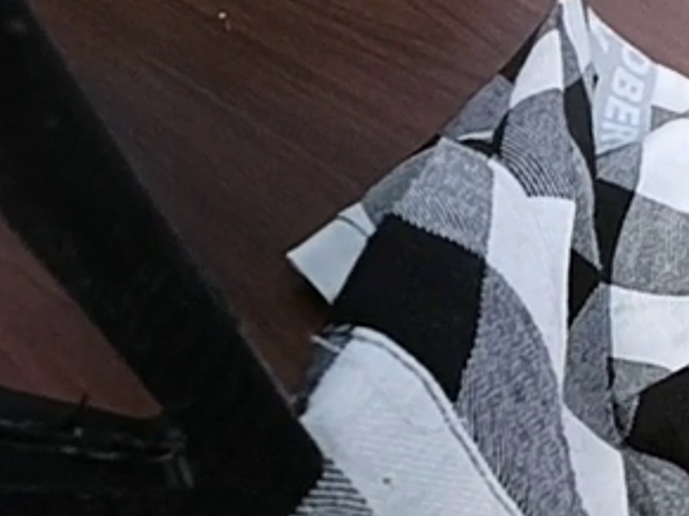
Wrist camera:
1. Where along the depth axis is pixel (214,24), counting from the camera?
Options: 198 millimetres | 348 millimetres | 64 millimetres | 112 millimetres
348 millimetres
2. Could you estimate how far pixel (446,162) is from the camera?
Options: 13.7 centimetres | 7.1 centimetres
13.7 centimetres
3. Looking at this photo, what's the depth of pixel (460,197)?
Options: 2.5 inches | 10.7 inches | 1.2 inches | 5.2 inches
5.2 inches
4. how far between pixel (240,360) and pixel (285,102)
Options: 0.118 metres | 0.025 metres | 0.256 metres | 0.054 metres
0.256 metres
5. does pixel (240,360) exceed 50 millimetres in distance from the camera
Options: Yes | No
Yes
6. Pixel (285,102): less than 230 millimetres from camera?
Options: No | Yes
No
